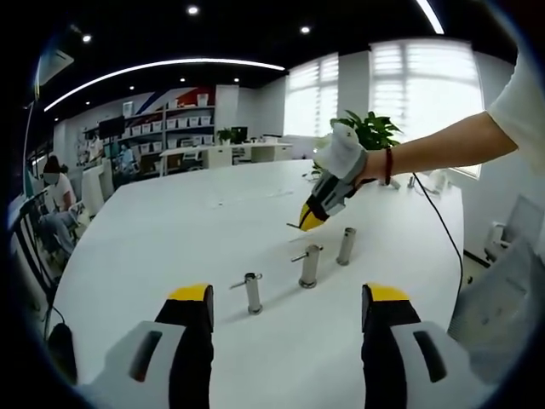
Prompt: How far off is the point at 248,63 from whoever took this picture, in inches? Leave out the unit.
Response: 119.0

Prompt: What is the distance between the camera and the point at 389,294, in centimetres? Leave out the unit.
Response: 8.0

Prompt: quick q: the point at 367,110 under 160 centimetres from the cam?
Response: No

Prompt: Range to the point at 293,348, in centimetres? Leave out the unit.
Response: 15.4

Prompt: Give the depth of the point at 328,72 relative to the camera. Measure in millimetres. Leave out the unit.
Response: 2722

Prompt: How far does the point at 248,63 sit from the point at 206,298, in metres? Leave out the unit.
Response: 4.461

